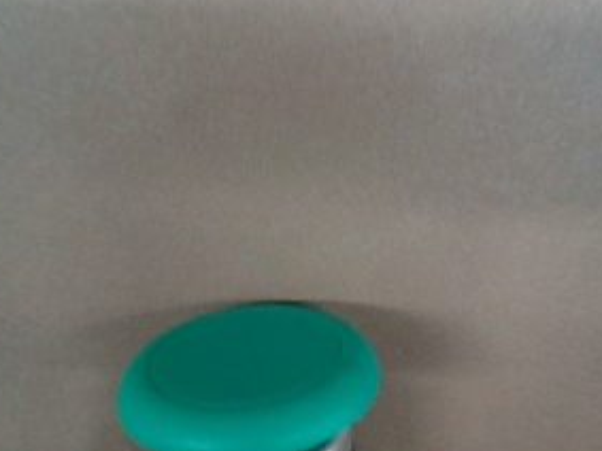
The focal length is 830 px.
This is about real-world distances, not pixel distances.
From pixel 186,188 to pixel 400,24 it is 0.042 m.
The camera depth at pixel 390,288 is 0.136 m.
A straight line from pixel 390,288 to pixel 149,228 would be 0.040 m long.
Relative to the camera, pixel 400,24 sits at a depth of 0.124 m.
